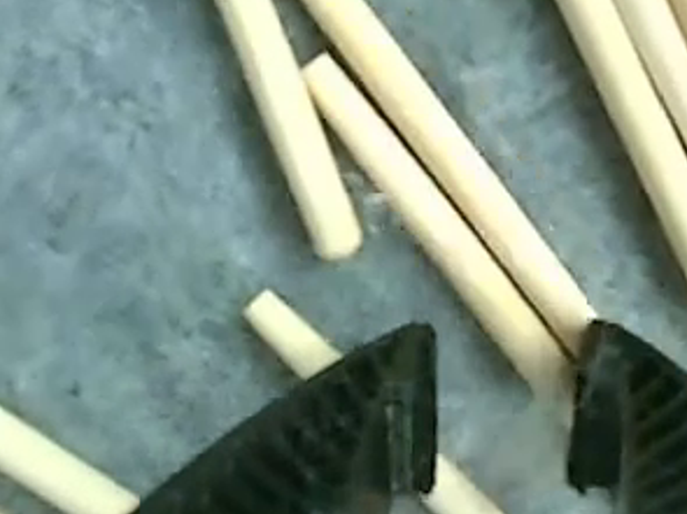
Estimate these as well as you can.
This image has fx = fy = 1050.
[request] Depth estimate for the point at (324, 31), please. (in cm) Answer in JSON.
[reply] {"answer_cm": 11.6}
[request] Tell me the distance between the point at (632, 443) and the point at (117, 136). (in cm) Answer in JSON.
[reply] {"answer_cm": 6.6}
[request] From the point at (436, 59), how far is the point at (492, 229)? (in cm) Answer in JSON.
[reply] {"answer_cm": 2.1}
